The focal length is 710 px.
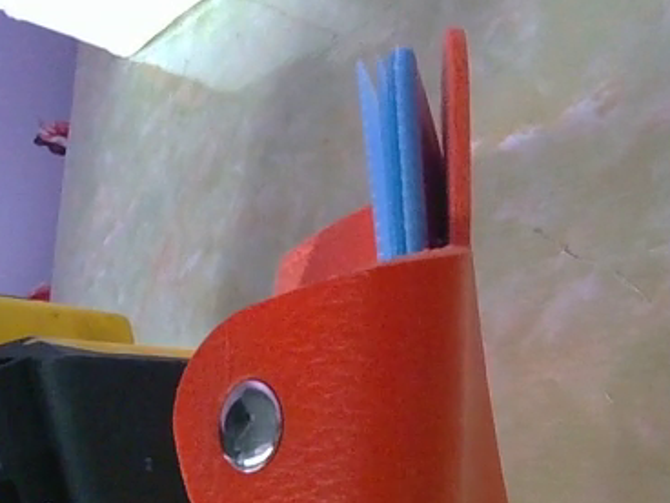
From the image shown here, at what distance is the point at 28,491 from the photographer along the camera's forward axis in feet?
0.47

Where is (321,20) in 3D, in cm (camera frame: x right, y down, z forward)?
(-0.5, -10.1, 32.6)

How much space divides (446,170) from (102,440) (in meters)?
0.10

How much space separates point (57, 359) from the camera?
0.14 meters

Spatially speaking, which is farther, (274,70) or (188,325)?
(188,325)

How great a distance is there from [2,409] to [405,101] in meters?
0.10

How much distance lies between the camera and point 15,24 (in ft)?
2.55

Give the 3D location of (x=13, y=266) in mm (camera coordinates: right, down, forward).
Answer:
(-306, 17, 723)

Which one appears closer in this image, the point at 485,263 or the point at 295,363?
the point at 295,363

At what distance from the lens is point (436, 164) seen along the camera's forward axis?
9.4cm

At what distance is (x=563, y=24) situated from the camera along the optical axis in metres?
0.20

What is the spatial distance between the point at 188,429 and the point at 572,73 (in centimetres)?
16.0

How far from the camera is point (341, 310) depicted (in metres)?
0.07

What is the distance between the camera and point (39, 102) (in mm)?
772

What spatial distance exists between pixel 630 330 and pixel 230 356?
121 millimetres

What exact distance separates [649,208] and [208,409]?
0.13m

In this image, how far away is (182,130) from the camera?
17.49 inches

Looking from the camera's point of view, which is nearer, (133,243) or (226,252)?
(226,252)

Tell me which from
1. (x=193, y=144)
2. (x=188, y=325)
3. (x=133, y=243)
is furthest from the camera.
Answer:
(x=133, y=243)

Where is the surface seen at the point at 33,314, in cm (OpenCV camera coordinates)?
(-10.4, 2.2, 25.9)

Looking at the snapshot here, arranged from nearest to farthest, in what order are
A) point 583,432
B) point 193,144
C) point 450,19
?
point 583,432, point 450,19, point 193,144

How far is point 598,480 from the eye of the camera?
164 mm

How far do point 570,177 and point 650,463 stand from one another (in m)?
0.08
